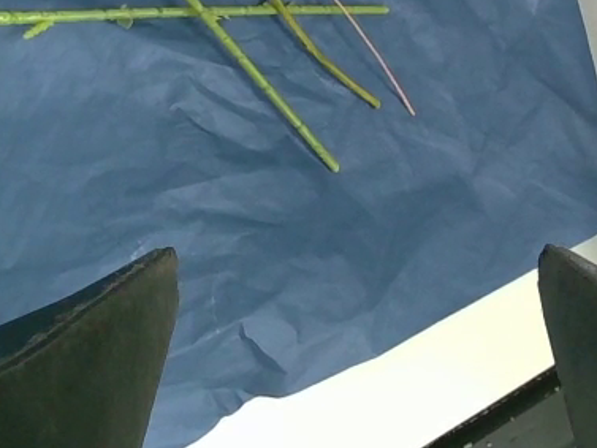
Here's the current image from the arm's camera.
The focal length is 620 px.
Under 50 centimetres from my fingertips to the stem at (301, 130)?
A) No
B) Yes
B
